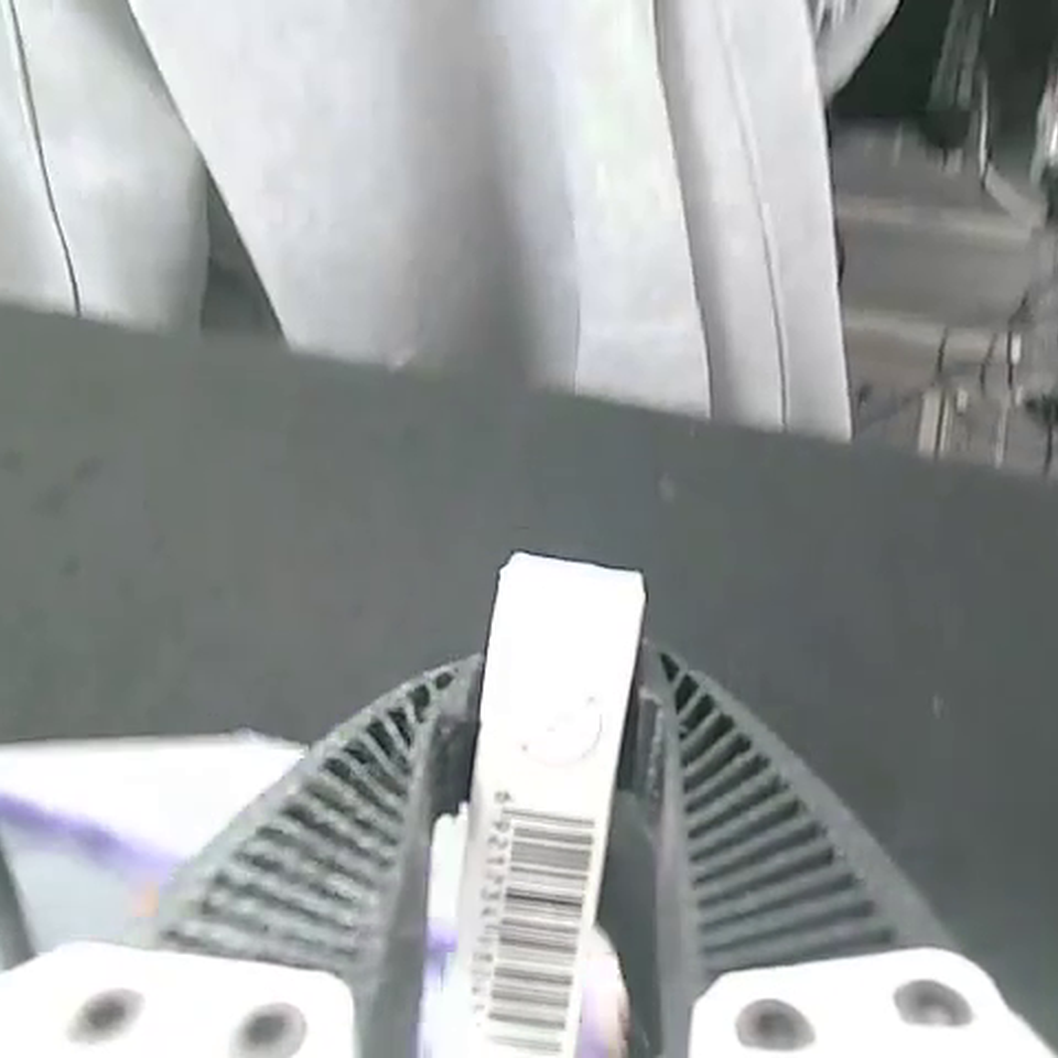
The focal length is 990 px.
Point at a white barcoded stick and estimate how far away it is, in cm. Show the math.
Location: (536, 882)
Endpoints: (471, 801), (608, 822)
Apparent span = √((608 − 471)² + (822 − 801)²) = 139 px
True span ≈ 1.8 cm
Depth = focal length × true span ÷ apparent span = 990 × 1.8 ÷ 139 = 12.8 cm
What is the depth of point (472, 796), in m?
0.13
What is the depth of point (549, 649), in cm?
12.7
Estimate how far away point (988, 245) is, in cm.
151.8
